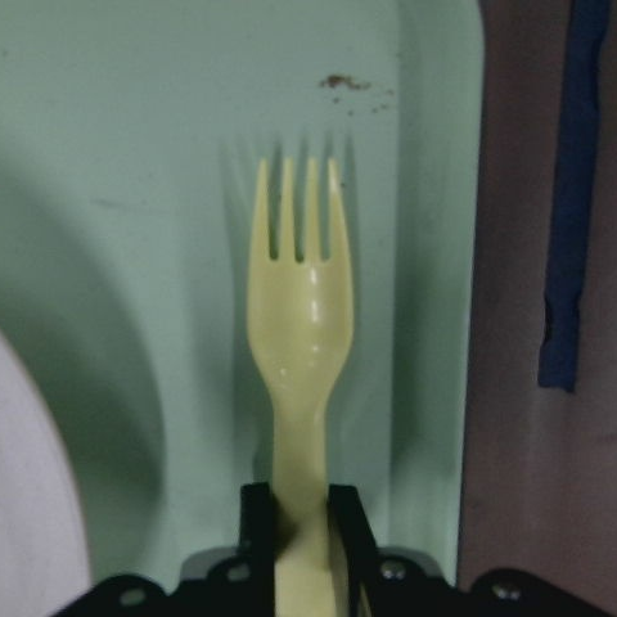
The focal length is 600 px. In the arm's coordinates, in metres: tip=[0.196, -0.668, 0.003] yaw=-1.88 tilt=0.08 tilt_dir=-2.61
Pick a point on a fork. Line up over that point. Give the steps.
Fork: at (298, 295)
Where the gripper would land: (299, 525)
Offset right in the picture ≈ 0.000 m
Offset up in the picture ≈ 0.064 m
Picture right, in the arm's axes = (cos(yaw), sin(yaw)) = (cos(-1.88), sin(-1.88)) = (-0.304, -0.953)
Picture up, in the arm's axes = (-sin(yaw), cos(yaw)) = (0.953, -0.304)
Move = offset right · picture right + offset up · picture up = 0.000 · (-0.304, -0.953) + 0.064 · (0.953, -0.304) = (0.061, -0.019) m
Target = tip + move = (0.196, -0.668) + (0.061, -0.019) = (0.257, -0.687) m
Distance to move = √(0.061² + (-0.019)²) = 0.064 m
Lined up already (within 0.02 m)? 0.064 ≥ 0.02, so no
